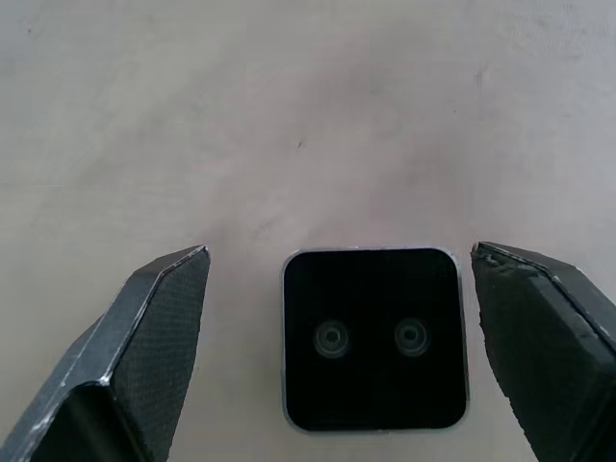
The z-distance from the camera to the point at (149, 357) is 2.6 in.
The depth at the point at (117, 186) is 5.0 in.
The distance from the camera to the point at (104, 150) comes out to 5.1 in.
